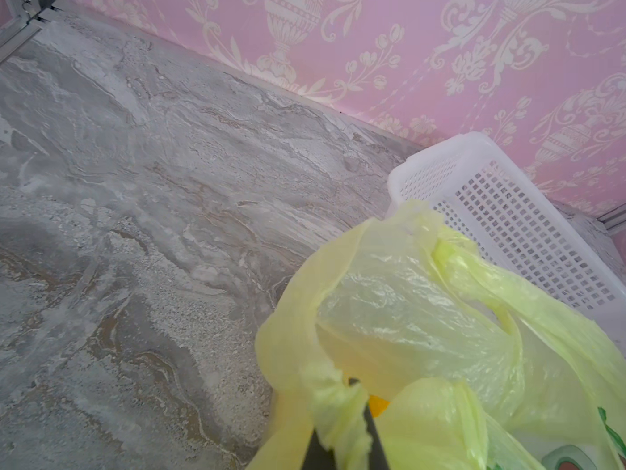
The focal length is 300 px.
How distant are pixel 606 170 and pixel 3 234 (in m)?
0.956

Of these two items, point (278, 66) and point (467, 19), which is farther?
point (278, 66)

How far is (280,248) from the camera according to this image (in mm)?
358

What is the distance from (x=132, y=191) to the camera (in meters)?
0.334

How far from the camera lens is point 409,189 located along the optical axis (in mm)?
378

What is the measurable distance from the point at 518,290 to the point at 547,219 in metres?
0.330

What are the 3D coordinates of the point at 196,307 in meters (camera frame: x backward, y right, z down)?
(-0.301, -0.107, 0.063)

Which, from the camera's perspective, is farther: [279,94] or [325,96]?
[325,96]

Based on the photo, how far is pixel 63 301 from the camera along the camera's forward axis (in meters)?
0.273

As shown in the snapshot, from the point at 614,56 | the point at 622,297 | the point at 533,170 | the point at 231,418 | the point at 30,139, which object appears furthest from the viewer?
the point at 533,170

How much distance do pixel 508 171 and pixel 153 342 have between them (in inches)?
19.54

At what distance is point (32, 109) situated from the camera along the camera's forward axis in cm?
34.1

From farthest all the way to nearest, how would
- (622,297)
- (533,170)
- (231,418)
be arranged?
(533,170) > (622,297) > (231,418)

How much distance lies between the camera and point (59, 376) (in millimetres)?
250

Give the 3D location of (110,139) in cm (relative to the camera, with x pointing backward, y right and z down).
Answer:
(-35.4, -22.0, -9.9)

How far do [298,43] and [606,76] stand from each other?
501 mm

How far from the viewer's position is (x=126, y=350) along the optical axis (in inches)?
10.63

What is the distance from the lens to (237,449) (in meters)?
0.261

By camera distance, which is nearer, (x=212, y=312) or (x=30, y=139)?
(x=212, y=312)

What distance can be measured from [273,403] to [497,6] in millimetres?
534

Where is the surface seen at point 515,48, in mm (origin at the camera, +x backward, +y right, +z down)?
(-418, 311, -266)

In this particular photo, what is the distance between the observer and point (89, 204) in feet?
1.031

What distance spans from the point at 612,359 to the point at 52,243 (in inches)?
17.41
